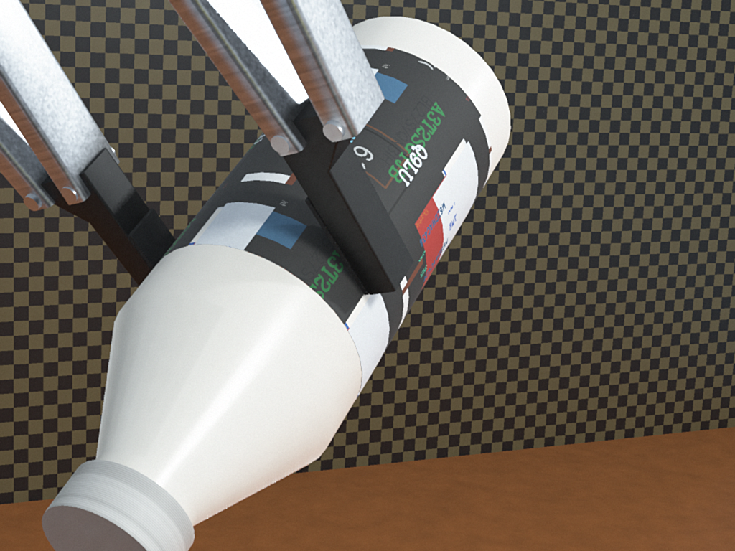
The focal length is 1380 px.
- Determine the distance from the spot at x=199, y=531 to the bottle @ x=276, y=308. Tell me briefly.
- Approximately 2.75 meters.
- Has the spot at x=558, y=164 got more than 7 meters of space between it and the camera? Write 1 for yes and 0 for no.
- 0
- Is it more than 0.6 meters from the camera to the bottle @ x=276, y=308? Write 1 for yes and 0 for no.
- 0
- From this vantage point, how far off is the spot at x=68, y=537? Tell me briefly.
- About 0.30 meters.
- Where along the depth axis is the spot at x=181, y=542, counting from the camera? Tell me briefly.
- Depth: 0.29 meters.
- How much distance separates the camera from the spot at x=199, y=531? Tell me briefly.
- 2.98 meters from the camera.
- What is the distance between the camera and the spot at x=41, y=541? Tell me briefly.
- 2.89 meters, roughly.
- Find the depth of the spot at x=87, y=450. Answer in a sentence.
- It's about 3.15 meters away.
